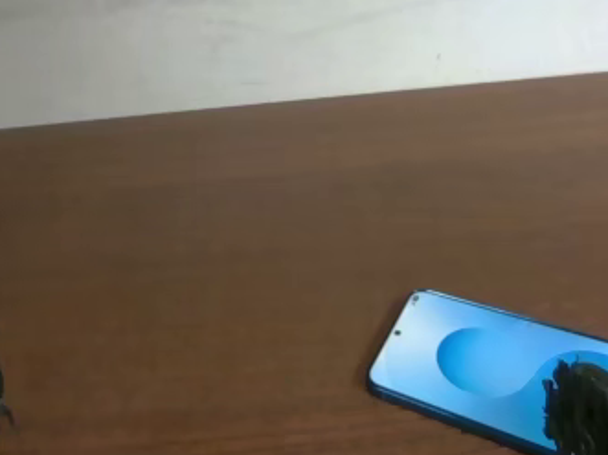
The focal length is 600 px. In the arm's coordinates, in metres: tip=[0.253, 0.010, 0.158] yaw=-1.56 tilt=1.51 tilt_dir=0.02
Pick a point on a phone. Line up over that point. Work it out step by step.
Phone: at (465, 360)
Going straight down, the gripper lands: below the picture
Error right in the picture ~ 0.073 m
Error up in the picture ~ 0.153 m
Picture right, in the arm's axes = (cos(yaw), sin(yaw)) = (cos(-1.56), sin(-1.56)) = (0.011, -1.000)
Picture up, in the arm's axes = (-sin(yaw), cos(yaw)) = (1.000, 0.011)
Move = error right * picture right + error up * picture up = 0.073 * (0.011, -1.000) + 0.153 * (1.000, 0.011) = (0.154, -0.071) m
Target = tip + move = (0.253, 0.010) + (0.154, -0.071) = (0.407, -0.061) m
Distance to move = sqrt(0.154**2 + (-0.071)**2) = 0.170 m
Lined up before the move (within 0.02 m)? 0.170 >= 0.02, so no
